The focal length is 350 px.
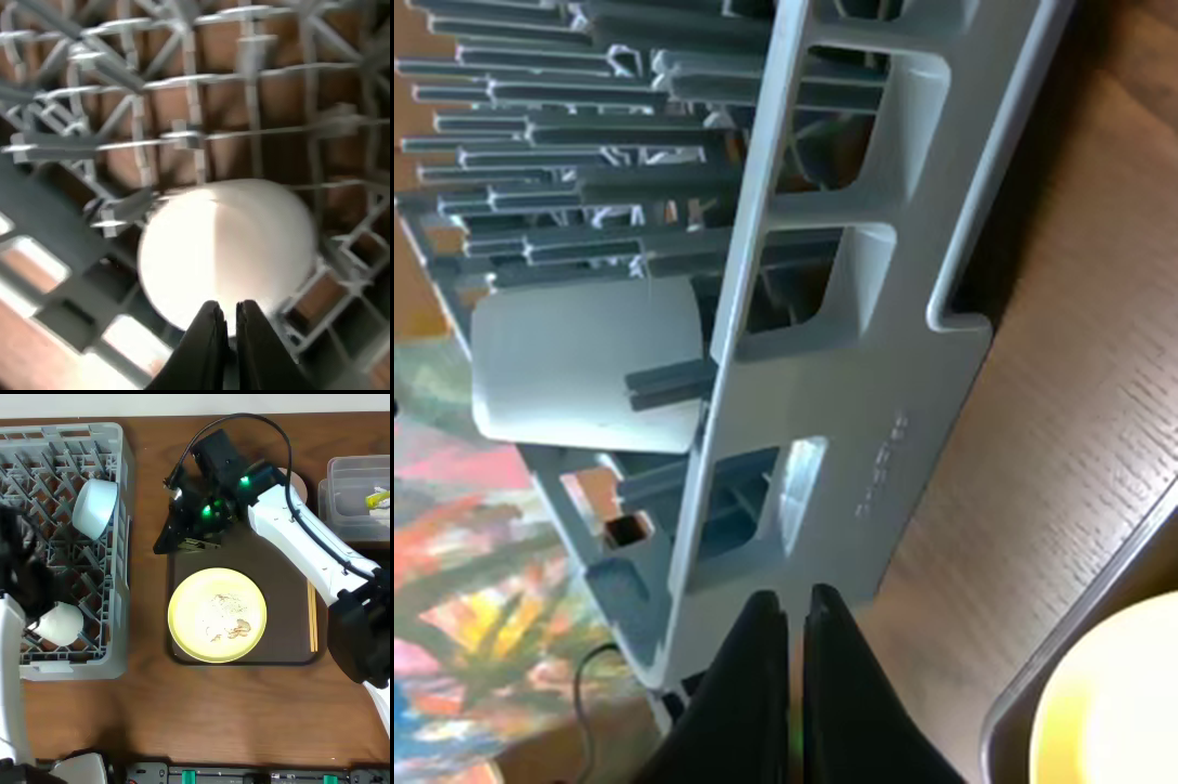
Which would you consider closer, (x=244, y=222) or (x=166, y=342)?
(x=244, y=222)

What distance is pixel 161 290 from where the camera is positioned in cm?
12.9

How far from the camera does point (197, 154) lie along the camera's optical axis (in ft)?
0.79

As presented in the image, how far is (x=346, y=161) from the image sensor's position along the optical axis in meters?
0.23

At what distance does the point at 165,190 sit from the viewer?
0.823 ft

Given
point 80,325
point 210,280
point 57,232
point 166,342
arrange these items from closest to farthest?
point 210,280
point 80,325
point 166,342
point 57,232

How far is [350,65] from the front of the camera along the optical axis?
0.22m

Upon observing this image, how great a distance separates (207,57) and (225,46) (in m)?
0.01

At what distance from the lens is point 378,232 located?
0.771ft

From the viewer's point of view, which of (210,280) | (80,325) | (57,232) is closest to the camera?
(210,280)

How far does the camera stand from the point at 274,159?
0.24 metres

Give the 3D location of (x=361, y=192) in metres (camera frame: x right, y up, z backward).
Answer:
(0.115, 0.002, -0.234)

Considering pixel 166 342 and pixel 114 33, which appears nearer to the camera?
pixel 166 342

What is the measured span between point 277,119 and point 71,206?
15.6cm

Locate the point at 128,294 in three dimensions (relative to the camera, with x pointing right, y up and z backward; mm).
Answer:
(-41, -62, -223)

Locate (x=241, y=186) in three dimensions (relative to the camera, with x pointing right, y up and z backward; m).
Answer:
(0.018, 0.003, -0.138)

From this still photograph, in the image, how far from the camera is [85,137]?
23.5 centimetres

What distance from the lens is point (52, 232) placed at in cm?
22.2

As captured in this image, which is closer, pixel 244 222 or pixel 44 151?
pixel 244 222

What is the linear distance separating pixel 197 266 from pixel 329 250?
0.463 ft

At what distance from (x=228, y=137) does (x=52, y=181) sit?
5.03 inches

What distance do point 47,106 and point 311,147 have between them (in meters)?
0.18

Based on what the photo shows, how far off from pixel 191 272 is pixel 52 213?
0.14 meters
